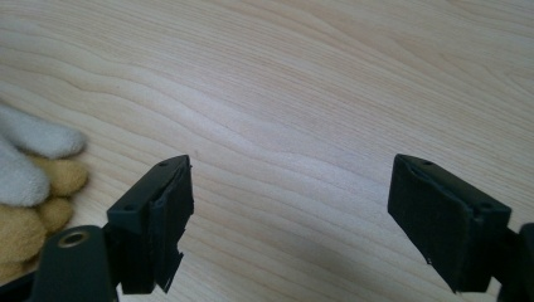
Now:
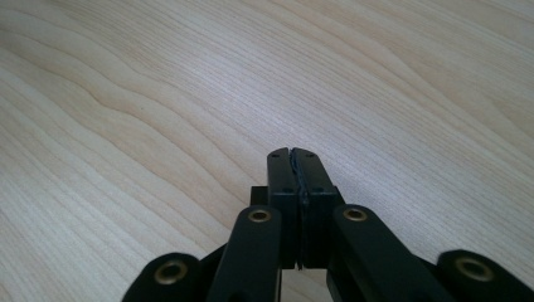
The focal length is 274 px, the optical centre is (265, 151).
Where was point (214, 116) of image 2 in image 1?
[180, 83]
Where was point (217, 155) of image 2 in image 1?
[186, 111]
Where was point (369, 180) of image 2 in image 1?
[310, 109]
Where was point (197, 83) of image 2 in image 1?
[161, 61]
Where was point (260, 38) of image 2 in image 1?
[208, 20]
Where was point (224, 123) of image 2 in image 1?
[189, 87]
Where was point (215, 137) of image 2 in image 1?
[183, 98]
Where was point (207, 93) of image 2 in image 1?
[171, 67]
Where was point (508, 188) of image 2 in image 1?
[413, 97]
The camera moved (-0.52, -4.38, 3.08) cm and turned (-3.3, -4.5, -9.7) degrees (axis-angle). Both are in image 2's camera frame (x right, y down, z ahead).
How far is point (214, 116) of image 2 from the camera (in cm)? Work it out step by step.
In image 1: (180, 83)
Lens distortion: small
With the camera's turn undone = (180, 83) rotated by (3.3, 4.5, 9.7) degrees = (216, 56)
Parallax in y = 56 - 116 = -60 px
Pixels from centre = 56 - 151 = -95 px
Depth = (focal length * move down - pixels from centre * move ahead) / parallax = (274 * (-4.38) - (-95) * 3.08) / (-60) = (-1200.12 - (-292.6)) / (-60) = -907.52 / (-60) = 15.1 cm
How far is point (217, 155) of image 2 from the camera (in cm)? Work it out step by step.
In image 1: (186, 111)
Lens distortion: small
With the camera's turn undone = (186, 111) rotated by (3.3, 4.5, 9.7) degrees = (217, 85)
Parallax in y = 85 - 155 = -70 px
Pixels from centre = 85 - 151 = -66 px
Depth = (focal length * move down - pixels from centre * move ahead) / parallax = (274 * (-4.38) - (-66) * 3.08) / (-70) = (-1200.12 - (-203.28)) / (-70) = -996.84 / (-70) = 14.2 cm
